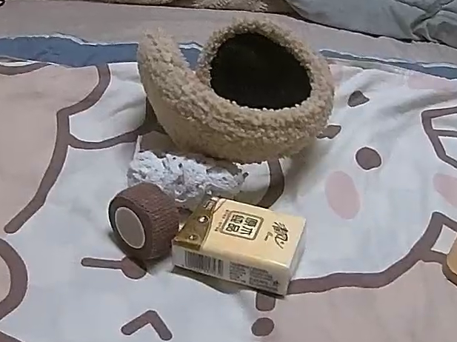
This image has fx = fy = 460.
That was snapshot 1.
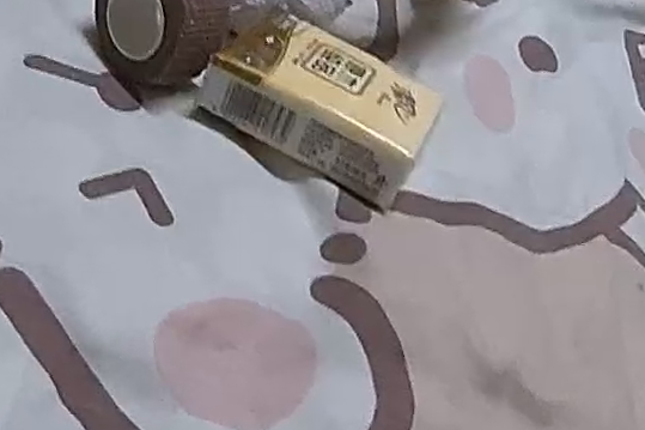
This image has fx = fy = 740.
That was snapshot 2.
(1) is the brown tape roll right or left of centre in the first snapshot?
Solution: left
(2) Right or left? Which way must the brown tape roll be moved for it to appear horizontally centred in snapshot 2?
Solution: right
